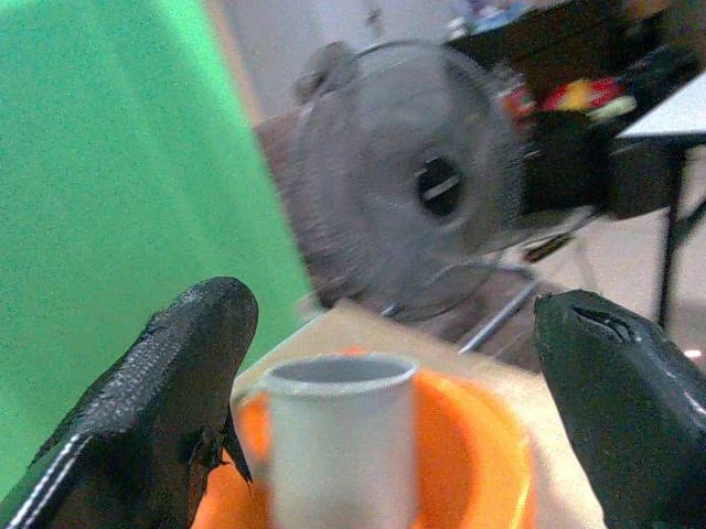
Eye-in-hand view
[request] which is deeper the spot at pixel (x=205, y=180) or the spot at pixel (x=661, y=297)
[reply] spot at pixel (x=661, y=297)
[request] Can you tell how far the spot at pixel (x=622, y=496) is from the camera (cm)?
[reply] 7.2
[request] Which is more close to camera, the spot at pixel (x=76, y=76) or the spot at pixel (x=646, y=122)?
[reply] spot at pixel (x=76, y=76)
